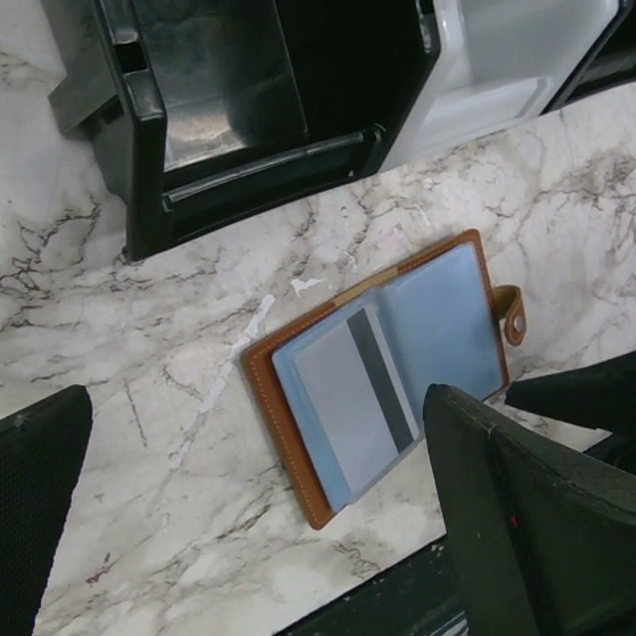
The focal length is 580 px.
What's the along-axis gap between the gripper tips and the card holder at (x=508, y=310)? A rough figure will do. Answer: approximately 14 centimetres
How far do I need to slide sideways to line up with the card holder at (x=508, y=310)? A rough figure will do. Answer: right: 14 centimetres
